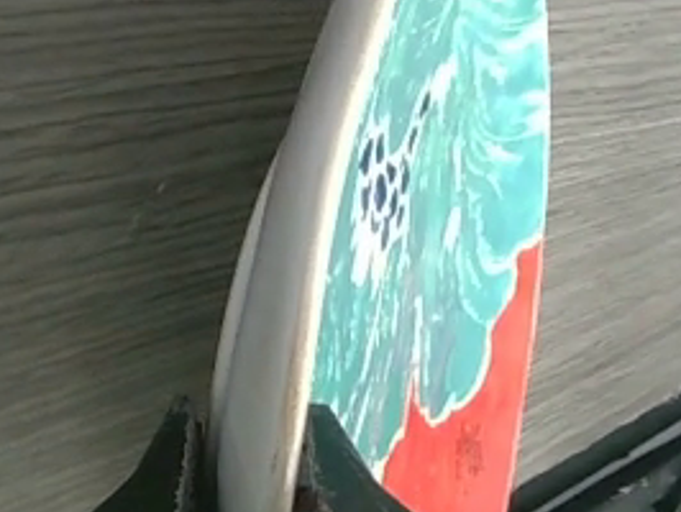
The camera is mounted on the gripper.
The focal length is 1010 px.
What's the distance from my viewpoint to the spot at (x=193, y=252) in inches? Digits only. 8.0
Find the real distance, not the image one, between the spot at (x=533, y=239) and the spot at (x=193, y=252). (Unit: inches) Digits only. 3.9
How far is the spot at (x=495, y=375) from where the picture was taken in inches? Digits only. 10.4
How far does the camera sit from the spot at (x=136, y=116) in inches? Digits only. 7.2
Which has more distance from the camera: the spot at (x=113, y=362) or the spot at (x=533, y=239)? spot at (x=533, y=239)
